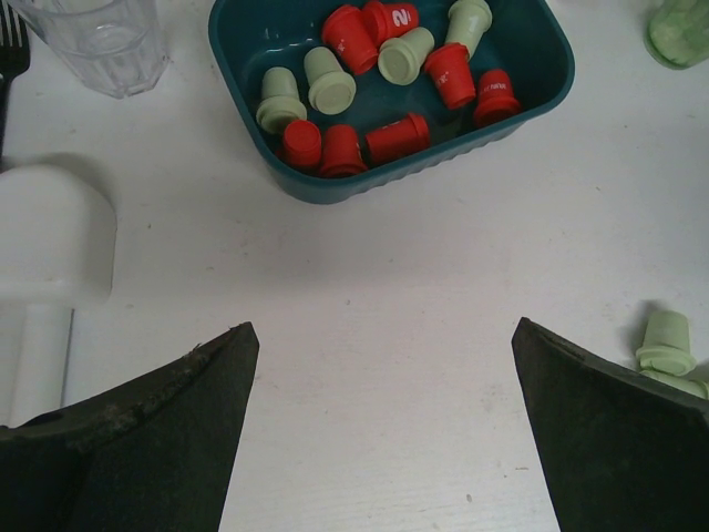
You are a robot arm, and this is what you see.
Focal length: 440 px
**Question:** What's the 3D distance point <108, 222> to point <311, 253>?
**Answer:** 139 mm

**Question:** When you look at this picture and think about how far things are from the camera, which would you say is nearer, point <208, 443> or point <246, 299>?
**Answer:** point <208, 443>

**Question:** Say the depth of point <389, 26>.
**Answer:** 334 mm

**Question:** What's the range from the camera to point <470, 416>?
**Answer:** 310 mm

**Question:** How far is point <108, 222> from where the picture was taken?
**Answer:** 288 mm

**Question:** How far does the camera sit from point <515, 385>?
**Answer:** 320 mm

**Question:** Point <311, 253> is how far from the camera?
**Answer:** 318 mm

